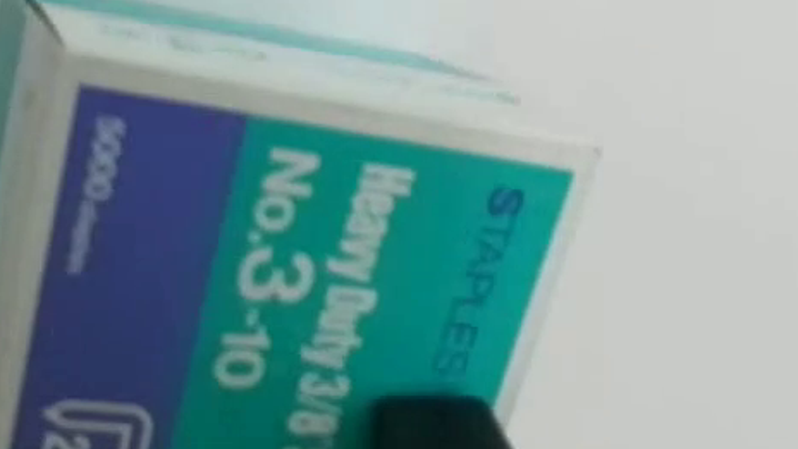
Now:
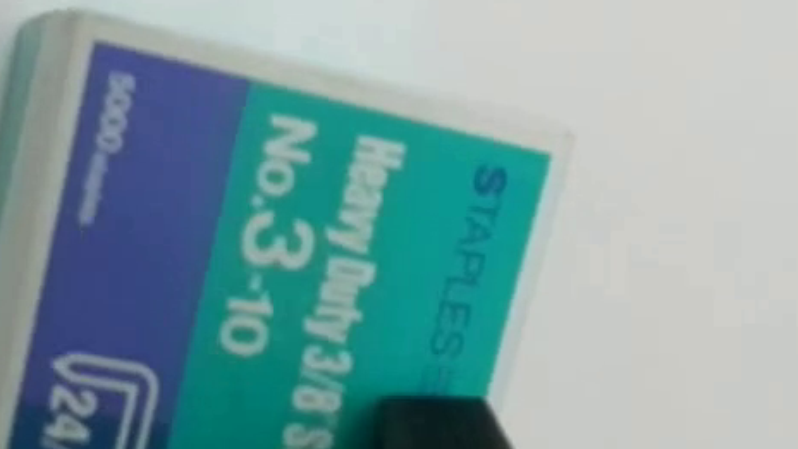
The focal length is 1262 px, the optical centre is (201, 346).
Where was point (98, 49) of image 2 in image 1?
moved
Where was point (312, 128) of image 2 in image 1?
moved
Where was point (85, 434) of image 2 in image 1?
moved
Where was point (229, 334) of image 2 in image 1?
moved
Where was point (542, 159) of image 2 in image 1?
moved
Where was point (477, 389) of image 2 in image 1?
moved
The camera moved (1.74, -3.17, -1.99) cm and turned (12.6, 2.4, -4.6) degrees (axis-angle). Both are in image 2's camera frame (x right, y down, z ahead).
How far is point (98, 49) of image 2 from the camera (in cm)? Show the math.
Match in image 1: it moved, so can't triangulate
Depth: about 15.2 cm
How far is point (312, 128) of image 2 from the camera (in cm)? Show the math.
Match in image 1: it moved, so can't triangulate
Depth: about 15.9 cm
